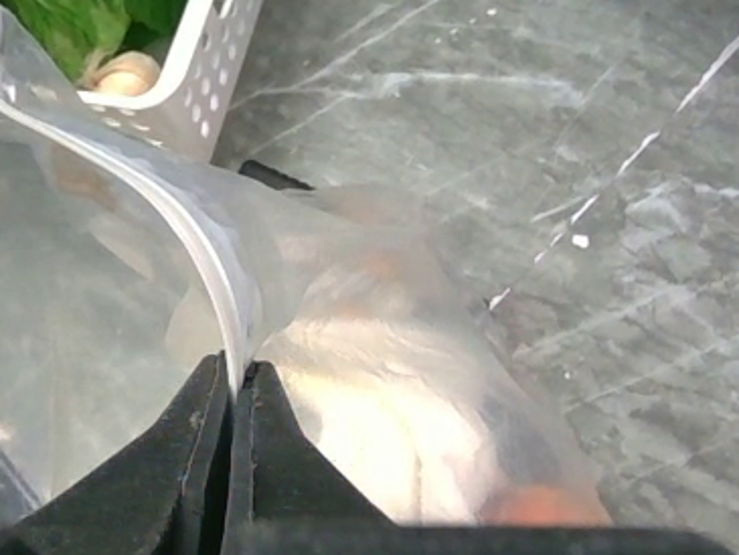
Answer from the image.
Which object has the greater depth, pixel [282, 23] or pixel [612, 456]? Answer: pixel [282, 23]
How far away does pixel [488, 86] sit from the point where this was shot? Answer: about 43.0 cm
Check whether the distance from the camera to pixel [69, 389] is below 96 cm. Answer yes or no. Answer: yes
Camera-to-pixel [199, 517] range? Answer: about 8.3 cm
